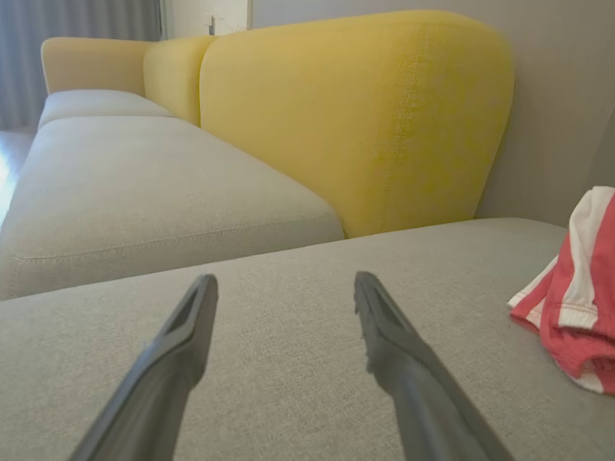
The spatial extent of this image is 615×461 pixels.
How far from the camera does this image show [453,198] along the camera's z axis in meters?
0.736

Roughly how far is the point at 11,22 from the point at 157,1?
1.164 metres

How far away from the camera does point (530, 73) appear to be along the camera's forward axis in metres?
0.704

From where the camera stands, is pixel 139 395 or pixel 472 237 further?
pixel 472 237

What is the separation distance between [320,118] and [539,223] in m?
0.468

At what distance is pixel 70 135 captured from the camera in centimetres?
93.5

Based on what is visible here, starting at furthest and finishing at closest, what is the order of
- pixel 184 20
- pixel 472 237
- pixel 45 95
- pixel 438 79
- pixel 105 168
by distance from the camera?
pixel 45 95 > pixel 184 20 > pixel 105 168 > pixel 438 79 > pixel 472 237

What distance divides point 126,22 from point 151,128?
104.39 inches

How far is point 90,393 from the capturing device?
194 millimetres

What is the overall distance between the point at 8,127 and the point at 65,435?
368.0 cm

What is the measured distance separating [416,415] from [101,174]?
715mm

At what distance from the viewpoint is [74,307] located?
10.93 inches

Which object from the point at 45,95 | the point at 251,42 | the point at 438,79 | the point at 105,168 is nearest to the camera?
the point at 438,79

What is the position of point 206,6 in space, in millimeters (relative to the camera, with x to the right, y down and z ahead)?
(-601, -1340, 2094)

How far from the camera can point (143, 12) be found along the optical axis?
304.7cm

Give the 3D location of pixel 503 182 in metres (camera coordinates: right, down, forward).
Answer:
(0.416, -0.101, 0.770)

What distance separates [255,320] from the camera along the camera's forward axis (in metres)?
0.273

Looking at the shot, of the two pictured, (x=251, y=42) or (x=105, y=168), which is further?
(x=251, y=42)

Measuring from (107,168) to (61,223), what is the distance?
0.236 metres

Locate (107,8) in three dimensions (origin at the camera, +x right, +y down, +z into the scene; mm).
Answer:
(-1698, -1895, 2894)

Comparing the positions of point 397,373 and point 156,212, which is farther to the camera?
point 156,212

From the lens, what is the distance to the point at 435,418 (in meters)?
0.060

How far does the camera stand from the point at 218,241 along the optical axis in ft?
1.752
